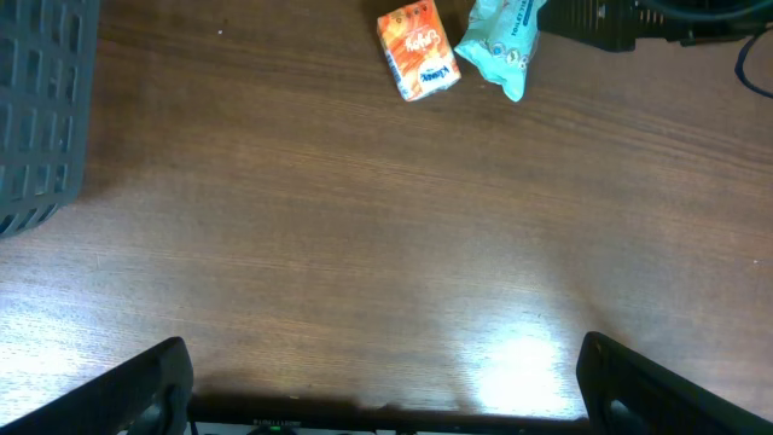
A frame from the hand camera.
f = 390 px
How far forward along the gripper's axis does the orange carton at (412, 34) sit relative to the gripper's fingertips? 12.0 in
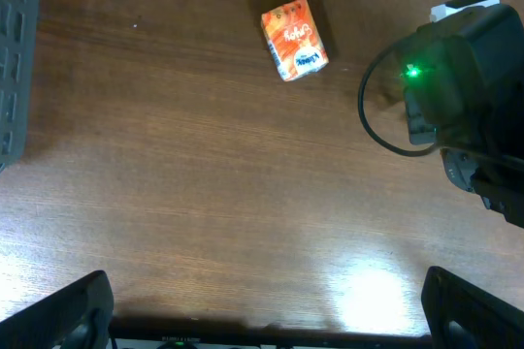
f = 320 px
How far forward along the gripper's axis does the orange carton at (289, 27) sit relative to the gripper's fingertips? 12.0 in
